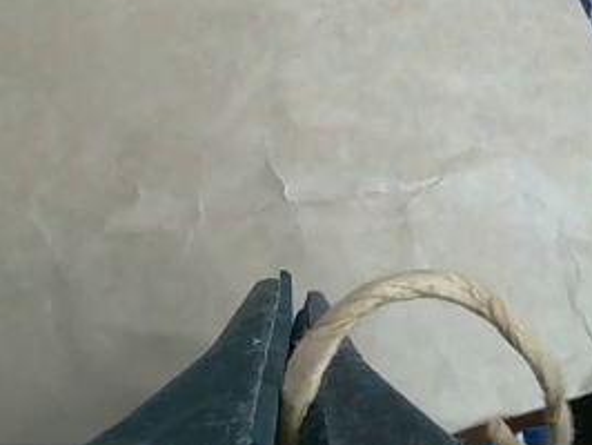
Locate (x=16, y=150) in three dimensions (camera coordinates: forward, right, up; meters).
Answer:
(0.195, -0.062, 0.016)

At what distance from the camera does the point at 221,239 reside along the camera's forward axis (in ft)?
0.65

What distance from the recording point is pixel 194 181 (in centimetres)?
20.1

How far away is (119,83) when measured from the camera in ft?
0.68

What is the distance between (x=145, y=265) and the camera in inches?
7.57

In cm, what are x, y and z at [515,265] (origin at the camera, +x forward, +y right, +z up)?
(22.2, 5.6, -1.1)

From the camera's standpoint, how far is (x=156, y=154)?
0.662ft

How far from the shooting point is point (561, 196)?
0.760ft

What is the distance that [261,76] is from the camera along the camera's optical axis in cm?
21.8

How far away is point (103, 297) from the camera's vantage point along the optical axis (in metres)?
0.19

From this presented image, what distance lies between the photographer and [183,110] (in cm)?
20.8
